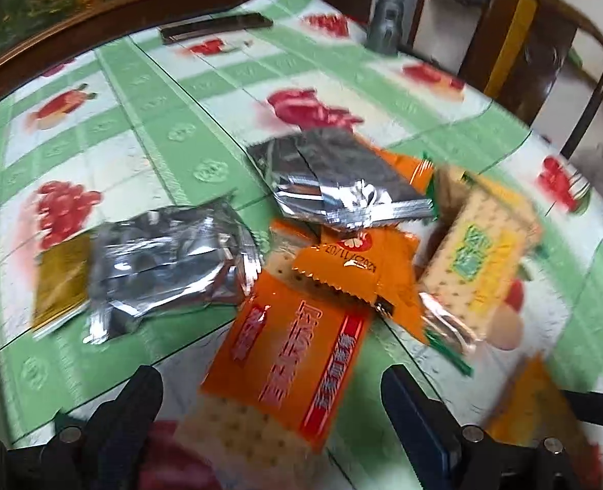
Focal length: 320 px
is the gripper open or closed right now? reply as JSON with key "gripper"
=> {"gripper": "open"}
What's the depth to the spot at <8, 204>? Use a full sentence.
=> Judging by eye, the spot at <8, 204> is 17.6 cm from the camera.
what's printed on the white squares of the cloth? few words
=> Red fruit pictures
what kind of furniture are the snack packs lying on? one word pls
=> Table
what is distance between the small orange sachet @ <358, 266> and the long orange cracker pack @ <286, 356>
Use a full sentence.
=> The distance of the small orange sachet @ <358, 266> from the long orange cracker pack @ <286, 356> is about 4.5 cm.
I need the actual distance from the spot at <26, 309> to the spot at <409, 288>, not the on-screen one. Use a full sentence.
=> Going straight from the spot at <26, 309> to the spot at <409, 288> covers 21.2 cm.
Does the camera see the small orange sachet @ <358, 266> at a greater distance than the spot at <23, 221>?
=> no
